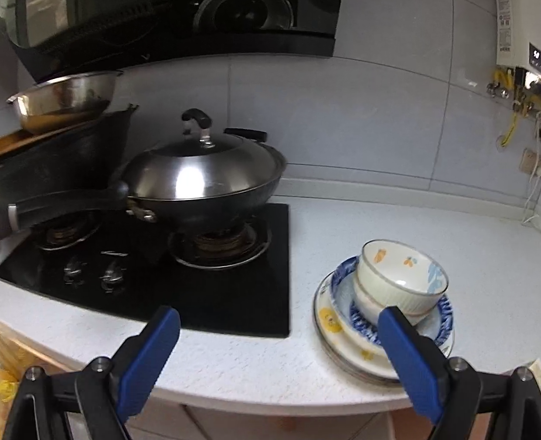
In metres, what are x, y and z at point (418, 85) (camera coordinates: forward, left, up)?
(0.567, -0.383, 0.358)

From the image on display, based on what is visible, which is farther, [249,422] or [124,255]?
[124,255]

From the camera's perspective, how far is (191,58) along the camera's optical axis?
57.1 cm

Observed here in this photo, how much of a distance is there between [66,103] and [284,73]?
486 millimetres

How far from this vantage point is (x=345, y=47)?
54.2 cm

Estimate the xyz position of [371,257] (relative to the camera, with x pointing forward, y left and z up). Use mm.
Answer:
(313, -124, -46)

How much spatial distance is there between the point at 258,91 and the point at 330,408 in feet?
2.140

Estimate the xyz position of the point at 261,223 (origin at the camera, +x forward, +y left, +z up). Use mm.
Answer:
(575, 19, -8)

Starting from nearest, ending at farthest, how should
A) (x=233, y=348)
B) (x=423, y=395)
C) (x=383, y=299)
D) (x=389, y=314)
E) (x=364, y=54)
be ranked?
(x=423, y=395), (x=389, y=314), (x=383, y=299), (x=233, y=348), (x=364, y=54)

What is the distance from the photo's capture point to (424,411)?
0.059 m

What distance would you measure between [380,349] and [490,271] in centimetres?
44.2

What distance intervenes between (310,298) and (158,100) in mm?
610

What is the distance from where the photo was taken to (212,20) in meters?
0.468

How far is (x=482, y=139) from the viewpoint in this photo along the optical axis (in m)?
0.608

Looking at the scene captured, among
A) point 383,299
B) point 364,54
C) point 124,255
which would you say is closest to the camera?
point 383,299

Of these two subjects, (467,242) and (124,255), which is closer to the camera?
(124,255)

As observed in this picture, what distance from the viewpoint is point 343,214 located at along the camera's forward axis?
2.155ft

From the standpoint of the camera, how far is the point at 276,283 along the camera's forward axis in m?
0.430

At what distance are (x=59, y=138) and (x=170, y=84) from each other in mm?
368

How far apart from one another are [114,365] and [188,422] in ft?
1.346

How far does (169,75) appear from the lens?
1.944ft

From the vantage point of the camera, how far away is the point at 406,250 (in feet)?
1.057
